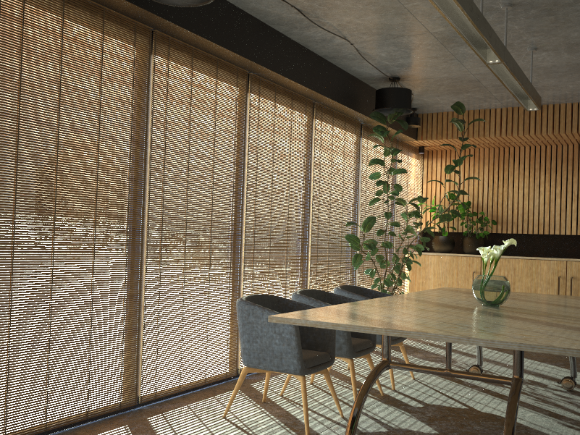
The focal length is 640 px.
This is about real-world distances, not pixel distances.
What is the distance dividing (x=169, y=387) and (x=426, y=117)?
6.60 metres

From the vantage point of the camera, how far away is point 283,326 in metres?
4.68

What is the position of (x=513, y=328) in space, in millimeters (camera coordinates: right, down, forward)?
(1300, 648, 3802)

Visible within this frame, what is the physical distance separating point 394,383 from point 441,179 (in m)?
5.85

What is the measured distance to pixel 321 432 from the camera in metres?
4.68

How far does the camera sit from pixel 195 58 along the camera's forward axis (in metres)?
5.70

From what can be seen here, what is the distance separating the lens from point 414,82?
331 inches

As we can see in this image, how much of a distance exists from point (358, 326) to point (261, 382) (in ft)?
9.37

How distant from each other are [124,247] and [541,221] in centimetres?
773

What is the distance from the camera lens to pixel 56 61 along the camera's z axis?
4.32m

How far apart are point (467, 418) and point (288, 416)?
1463mm

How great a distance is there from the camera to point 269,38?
6.32m

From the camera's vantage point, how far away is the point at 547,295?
661 cm

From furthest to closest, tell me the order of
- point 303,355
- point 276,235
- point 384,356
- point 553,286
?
1. point 553,286
2. point 276,235
3. point 303,355
4. point 384,356

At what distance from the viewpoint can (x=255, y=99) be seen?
21.6 ft

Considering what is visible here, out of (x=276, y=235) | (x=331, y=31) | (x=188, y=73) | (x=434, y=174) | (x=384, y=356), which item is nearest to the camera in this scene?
(x=384, y=356)

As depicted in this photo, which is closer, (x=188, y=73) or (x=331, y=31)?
(x=188, y=73)

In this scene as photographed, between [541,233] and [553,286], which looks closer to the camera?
[553,286]

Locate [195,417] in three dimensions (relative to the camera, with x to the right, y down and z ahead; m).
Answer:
(-0.73, 1.55, 4.90)

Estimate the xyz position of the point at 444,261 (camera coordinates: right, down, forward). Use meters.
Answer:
(2.52, 0.72, 10.63)

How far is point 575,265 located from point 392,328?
7.13m

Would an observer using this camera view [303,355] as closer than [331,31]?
Yes

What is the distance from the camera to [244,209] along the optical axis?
646 centimetres
